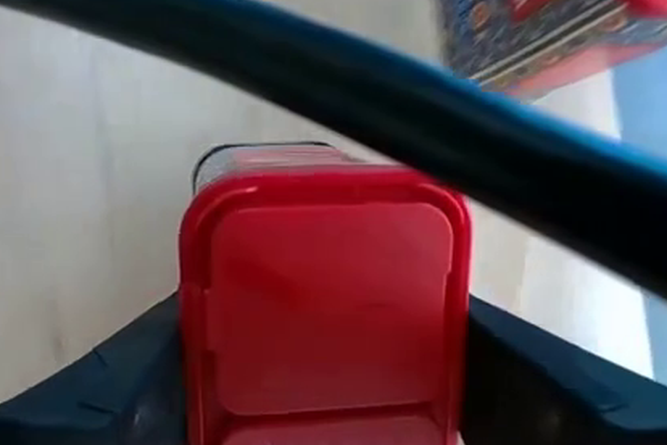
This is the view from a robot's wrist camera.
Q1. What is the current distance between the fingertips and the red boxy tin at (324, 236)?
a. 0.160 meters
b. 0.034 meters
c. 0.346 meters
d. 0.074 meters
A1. b. 0.034 meters

